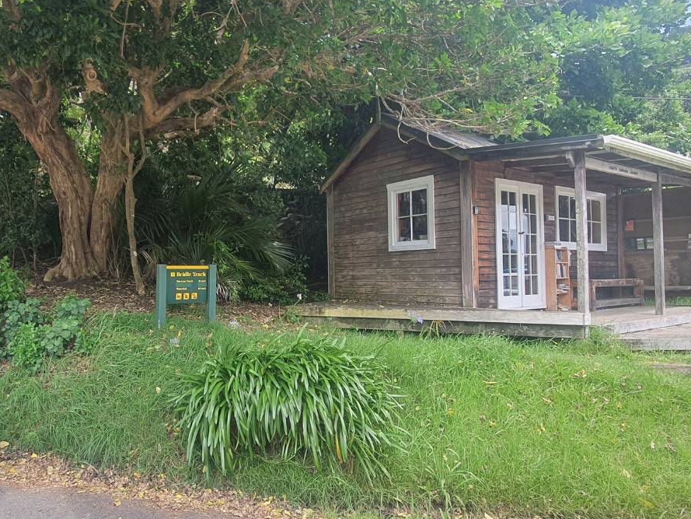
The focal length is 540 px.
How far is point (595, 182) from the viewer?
1031 cm

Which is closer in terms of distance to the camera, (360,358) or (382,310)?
(360,358)

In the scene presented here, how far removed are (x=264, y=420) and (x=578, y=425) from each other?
248 centimetres

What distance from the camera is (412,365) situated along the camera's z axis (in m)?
5.00

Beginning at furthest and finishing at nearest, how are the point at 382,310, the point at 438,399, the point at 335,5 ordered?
the point at 382,310, the point at 335,5, the point at 438,399

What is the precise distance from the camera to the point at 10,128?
30.5 ft

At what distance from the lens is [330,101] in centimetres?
1012

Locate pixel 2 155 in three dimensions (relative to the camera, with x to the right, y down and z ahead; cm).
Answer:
(-581, -177, 924)

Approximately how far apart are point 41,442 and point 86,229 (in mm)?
4647

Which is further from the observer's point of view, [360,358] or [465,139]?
[465,139]

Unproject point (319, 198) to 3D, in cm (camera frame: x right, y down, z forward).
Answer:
(-58, -134, 1191)

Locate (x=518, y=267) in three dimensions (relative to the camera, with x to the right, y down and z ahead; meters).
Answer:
(2.75, 0.12, 8.52)

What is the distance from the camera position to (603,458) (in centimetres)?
380

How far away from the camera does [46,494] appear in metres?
3.98

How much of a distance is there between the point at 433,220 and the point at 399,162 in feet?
4.33

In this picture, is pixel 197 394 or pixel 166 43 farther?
pixel 166 43

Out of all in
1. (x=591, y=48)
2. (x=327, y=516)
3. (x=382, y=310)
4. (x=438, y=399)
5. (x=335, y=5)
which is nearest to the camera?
(x=327, y=516)

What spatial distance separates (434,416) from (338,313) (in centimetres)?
391

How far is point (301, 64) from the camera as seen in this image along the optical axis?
662cm

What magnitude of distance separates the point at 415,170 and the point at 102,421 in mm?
5963

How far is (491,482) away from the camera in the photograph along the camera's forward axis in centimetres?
369

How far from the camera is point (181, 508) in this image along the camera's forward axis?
3766 millimetres

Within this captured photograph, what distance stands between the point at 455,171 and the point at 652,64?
5.83 metres
